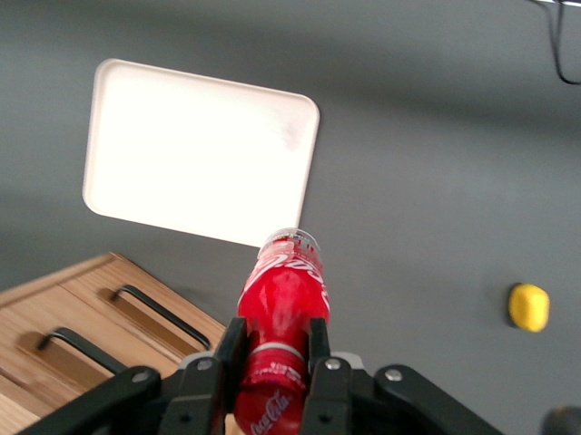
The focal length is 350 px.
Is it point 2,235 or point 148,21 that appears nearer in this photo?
point 148,21

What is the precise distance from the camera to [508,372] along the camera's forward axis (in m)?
0.641

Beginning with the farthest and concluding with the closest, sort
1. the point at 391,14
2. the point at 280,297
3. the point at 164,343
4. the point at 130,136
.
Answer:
the point at 130,136, the point at 391,14, the point at 164,343, the point at 280,297

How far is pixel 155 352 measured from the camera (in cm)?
47.4

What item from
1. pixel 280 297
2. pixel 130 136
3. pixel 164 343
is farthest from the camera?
pixel 130 136

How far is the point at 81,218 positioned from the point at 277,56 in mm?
448

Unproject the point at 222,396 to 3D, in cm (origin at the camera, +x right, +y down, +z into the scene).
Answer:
(-2.2, 5.6, 10.8)

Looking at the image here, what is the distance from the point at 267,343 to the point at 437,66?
1.896 ft

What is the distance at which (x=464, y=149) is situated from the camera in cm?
58.6

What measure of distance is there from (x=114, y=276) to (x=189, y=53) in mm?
387

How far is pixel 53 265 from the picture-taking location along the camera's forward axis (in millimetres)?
639

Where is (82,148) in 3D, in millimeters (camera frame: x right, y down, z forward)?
(-372, -122, 606)

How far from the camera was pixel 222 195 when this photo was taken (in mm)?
610

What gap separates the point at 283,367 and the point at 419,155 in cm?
53.8

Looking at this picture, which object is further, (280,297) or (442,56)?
(442,56)

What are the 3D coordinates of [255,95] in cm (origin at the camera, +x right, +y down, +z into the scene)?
(-6.6, -20.5, 58.4)

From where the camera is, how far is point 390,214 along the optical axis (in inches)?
23.84

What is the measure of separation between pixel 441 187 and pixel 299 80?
30.1cm

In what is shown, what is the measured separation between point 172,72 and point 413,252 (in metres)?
0.514

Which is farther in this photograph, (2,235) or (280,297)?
(2,235)

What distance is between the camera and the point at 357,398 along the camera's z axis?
9.7 centimetres

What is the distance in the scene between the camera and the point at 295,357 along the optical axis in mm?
131

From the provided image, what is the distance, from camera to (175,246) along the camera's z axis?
2.057 feet
